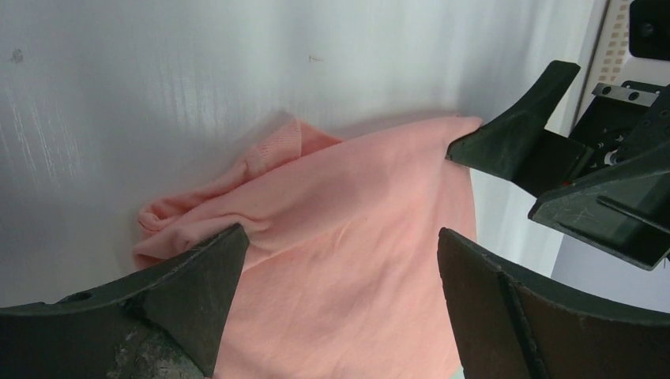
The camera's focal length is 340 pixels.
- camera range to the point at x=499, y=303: 9 cm
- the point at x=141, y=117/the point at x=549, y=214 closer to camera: The point at x=141, y=117
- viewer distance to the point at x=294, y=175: 15 cm
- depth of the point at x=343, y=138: 19 cm
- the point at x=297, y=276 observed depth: 17 cm
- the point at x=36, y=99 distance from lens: 10 cm
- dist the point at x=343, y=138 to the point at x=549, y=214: 12 cm
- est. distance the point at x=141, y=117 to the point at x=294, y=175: 6 cm
